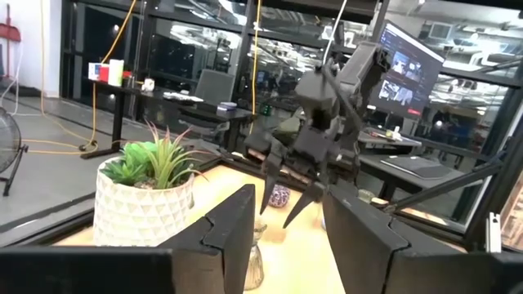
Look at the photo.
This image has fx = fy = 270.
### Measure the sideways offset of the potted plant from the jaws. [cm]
16.6 to the left

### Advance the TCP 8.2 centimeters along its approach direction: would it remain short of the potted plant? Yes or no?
yes

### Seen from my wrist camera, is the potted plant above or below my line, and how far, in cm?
12.7 down

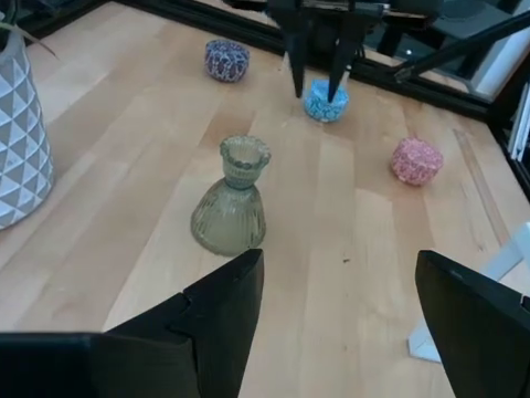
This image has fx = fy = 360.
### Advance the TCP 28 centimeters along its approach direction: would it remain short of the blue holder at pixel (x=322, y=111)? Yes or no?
yes

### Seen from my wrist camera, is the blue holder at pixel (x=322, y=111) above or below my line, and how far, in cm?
0.5 up

